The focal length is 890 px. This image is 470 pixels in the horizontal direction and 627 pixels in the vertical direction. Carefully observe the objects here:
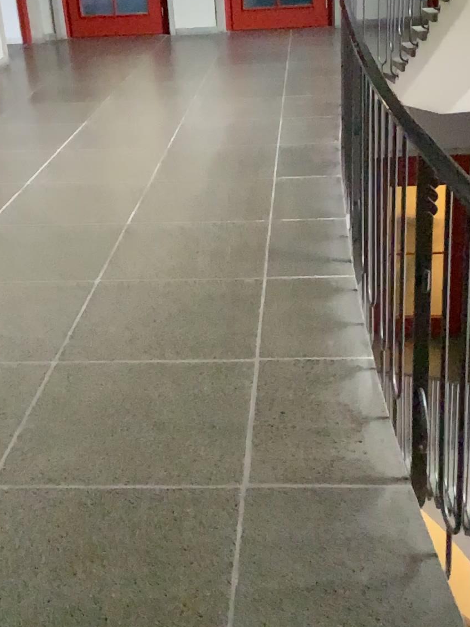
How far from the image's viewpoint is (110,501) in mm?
2332

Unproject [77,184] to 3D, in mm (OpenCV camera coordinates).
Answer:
(-848, -692, 4739)

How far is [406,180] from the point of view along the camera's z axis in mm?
2361

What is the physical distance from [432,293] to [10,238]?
2.62 metres

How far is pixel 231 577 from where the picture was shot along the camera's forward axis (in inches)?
81.5

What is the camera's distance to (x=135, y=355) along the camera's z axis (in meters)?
3.04

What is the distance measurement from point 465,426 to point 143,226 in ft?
8.11

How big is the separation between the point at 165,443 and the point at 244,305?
909mm

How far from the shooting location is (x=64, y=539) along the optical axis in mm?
2204

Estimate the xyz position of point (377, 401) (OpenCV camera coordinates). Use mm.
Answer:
(430, 264, 2693)

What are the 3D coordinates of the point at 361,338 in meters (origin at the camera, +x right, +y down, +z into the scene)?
(0.44, 0.09, 3.07)

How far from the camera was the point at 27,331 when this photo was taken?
323cm

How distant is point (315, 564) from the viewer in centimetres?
209

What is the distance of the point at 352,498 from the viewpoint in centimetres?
230

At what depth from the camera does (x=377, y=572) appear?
2.06m
